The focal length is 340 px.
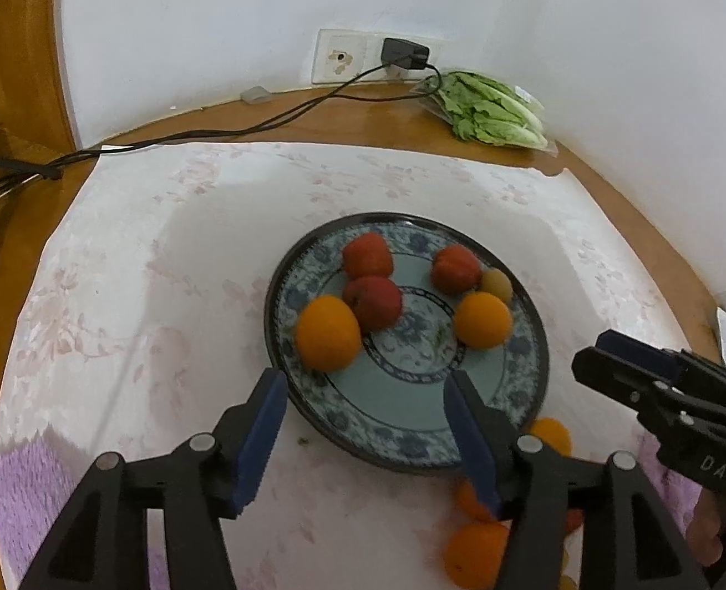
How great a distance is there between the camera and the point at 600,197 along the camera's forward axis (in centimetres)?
44.1

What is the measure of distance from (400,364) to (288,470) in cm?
8.4

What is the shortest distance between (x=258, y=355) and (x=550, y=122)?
69.1 centimetres

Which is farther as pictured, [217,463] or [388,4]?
[388,4]

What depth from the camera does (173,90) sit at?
30.4 cm

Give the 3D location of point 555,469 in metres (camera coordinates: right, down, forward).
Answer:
(0.044, 0.040, 0.061)

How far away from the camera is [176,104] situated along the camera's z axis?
0.32 metres

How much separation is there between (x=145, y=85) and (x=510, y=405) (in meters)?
0.46

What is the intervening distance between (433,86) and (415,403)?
1.403 ft

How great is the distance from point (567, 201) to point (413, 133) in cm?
21.8

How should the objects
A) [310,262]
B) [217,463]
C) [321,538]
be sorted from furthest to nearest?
[310,262] → [321,538] → [217,463]

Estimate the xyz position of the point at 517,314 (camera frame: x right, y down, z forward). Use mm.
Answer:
(108, 14, 219)

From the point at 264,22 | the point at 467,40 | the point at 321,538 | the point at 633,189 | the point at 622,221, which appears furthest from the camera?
the point at 467,40

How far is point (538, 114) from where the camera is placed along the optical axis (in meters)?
0.44

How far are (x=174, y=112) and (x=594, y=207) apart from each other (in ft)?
1.82

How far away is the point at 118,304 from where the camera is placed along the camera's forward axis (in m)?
0.17

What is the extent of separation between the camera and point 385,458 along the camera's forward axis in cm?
14.3

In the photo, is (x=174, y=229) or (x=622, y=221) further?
(x=622, y=221)

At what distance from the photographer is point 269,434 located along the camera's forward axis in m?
0.09

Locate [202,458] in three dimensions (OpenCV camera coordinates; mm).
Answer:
(-39, 40, 70)

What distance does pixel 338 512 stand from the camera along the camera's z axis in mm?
136

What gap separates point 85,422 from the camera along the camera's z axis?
0.12 metres

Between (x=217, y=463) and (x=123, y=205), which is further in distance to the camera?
(x=123, y=205)
